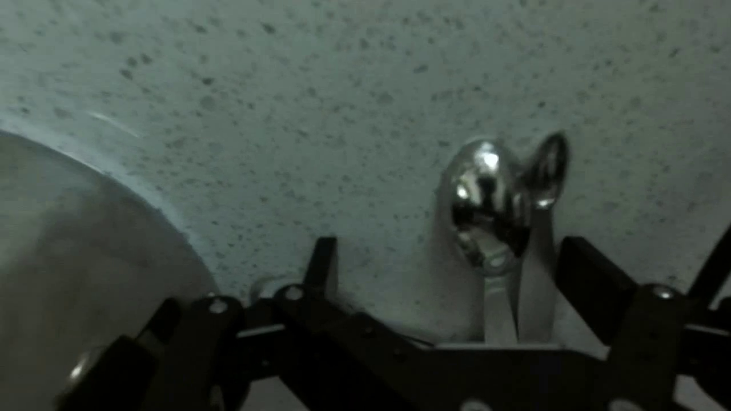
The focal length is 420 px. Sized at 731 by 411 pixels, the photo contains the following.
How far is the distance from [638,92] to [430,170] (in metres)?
0.068

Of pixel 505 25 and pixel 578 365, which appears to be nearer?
pixel 578 365

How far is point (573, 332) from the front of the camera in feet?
0.590

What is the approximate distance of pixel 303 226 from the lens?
15.1 centimetres

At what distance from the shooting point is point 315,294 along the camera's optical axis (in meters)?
0.115

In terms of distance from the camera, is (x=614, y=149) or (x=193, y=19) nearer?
(x=193, y=19)

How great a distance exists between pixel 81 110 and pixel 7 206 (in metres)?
0.038

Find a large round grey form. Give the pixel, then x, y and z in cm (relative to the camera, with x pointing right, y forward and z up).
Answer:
[85, 245], at (-7.0, 10.4, -0.9)

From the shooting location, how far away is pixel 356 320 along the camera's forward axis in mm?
96

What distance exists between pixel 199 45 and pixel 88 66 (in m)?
0.033

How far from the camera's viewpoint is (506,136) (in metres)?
0.136

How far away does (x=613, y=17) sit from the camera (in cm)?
11.9

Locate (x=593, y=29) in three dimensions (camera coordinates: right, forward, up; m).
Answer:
(0.065, 0.121, 0.051)

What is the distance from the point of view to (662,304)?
0.361ft

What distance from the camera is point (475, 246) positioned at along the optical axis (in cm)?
14.9

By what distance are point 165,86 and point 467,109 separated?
0.092 metres

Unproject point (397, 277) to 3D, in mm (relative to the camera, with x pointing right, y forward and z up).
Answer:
(11, 164, -28)

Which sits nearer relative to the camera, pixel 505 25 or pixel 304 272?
pixel 505 25
